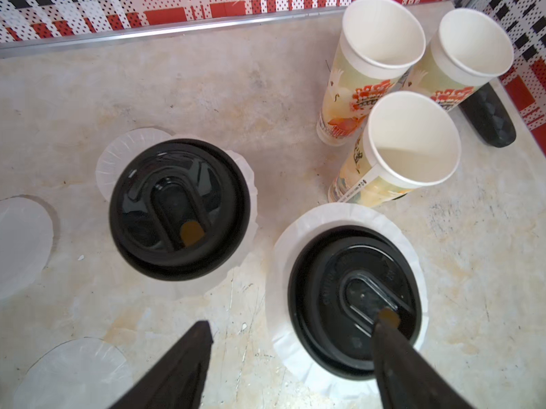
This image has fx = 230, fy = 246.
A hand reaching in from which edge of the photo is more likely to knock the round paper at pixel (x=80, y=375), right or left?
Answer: Left
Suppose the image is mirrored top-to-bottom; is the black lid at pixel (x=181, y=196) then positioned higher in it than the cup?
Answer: Yes
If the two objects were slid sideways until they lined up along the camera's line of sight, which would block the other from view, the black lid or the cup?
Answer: The black lid
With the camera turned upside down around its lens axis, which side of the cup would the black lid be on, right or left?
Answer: Right
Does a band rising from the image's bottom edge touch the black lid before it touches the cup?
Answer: Yes
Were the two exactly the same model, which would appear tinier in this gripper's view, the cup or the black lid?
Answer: The cup
